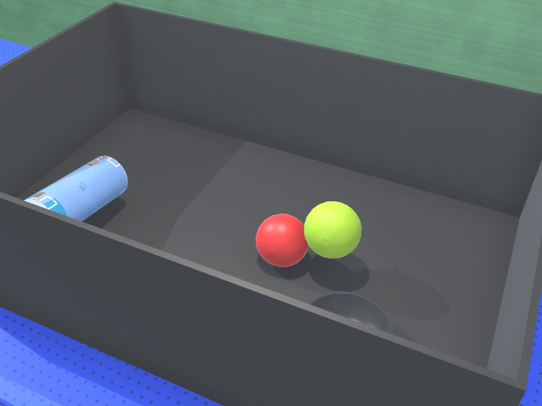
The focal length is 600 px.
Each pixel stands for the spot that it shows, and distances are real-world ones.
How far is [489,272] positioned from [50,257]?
47.0 centimetres

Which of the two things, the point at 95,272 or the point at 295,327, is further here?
the point at 95,272

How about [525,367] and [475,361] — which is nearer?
[525,367]

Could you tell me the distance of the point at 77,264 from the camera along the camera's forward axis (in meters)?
0.518

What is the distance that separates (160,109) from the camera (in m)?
0.918

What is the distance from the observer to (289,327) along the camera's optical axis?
44.2 centimetres

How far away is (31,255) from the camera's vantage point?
543 millimetres

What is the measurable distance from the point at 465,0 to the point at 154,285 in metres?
0.606

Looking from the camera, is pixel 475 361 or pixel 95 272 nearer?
pixel 95 272

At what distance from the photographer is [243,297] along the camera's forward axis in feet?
1.461

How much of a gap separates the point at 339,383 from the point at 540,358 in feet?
0.861

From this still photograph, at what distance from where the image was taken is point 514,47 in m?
0.836

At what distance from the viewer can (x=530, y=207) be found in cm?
66.6

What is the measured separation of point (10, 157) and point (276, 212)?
1.096 feet

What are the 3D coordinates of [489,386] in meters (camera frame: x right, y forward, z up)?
(0.140, 0.389, -0.118)

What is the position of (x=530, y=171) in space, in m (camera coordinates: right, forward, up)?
(0.308, 0.723, 0.037)

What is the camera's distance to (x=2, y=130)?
28.11 inches

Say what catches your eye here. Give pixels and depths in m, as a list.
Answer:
- can (84, 189): 0.671 m
